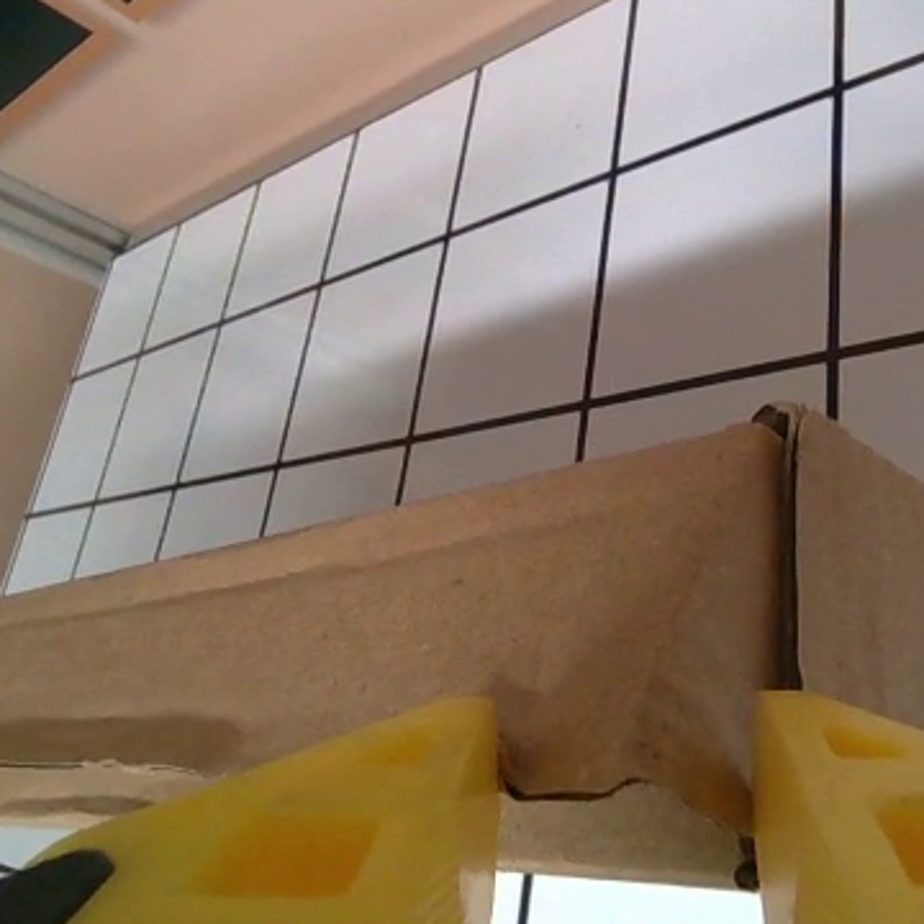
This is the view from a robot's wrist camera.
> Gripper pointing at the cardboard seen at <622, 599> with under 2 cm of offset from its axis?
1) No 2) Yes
2
